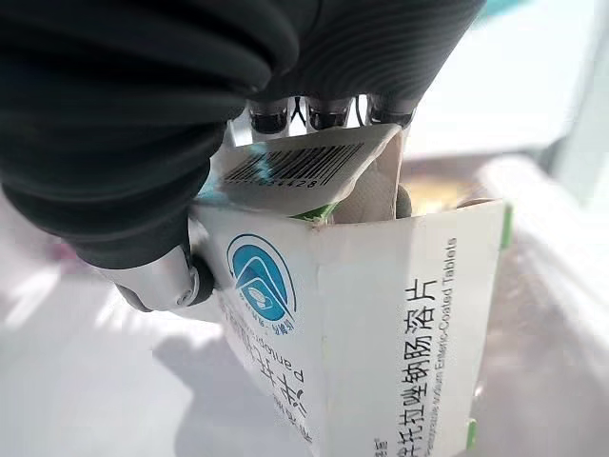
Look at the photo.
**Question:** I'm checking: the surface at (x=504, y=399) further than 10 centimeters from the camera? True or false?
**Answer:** true

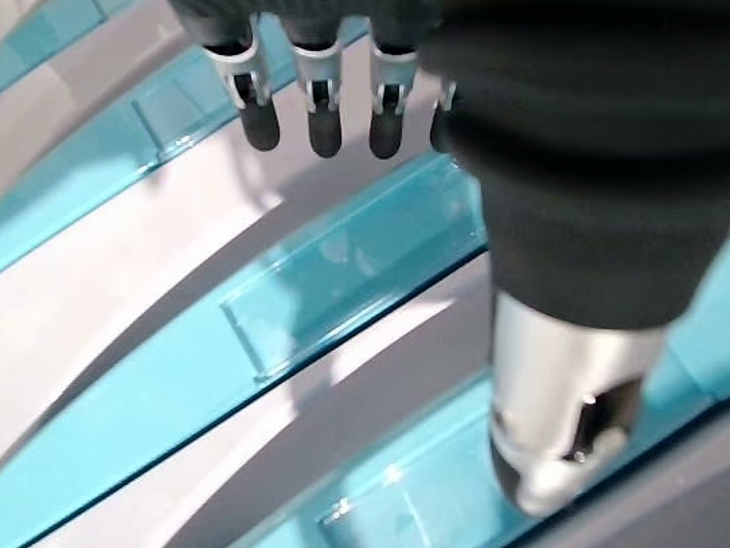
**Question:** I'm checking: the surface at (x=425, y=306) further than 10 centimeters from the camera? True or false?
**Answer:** true

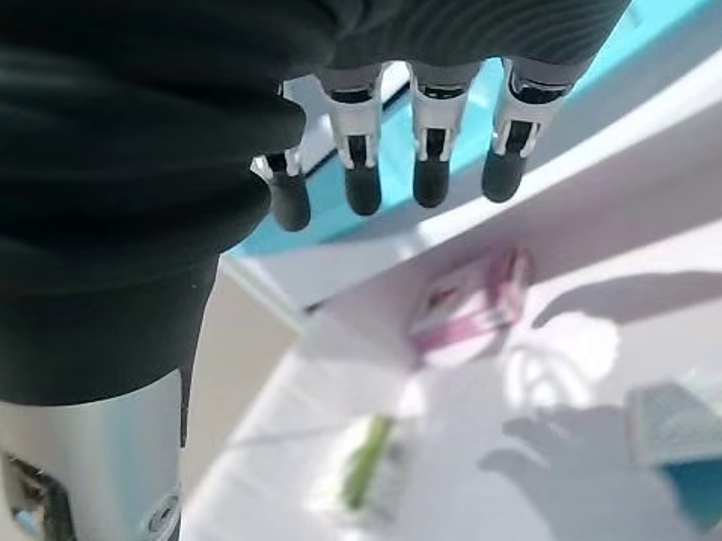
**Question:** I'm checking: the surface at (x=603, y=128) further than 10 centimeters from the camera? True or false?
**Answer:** true

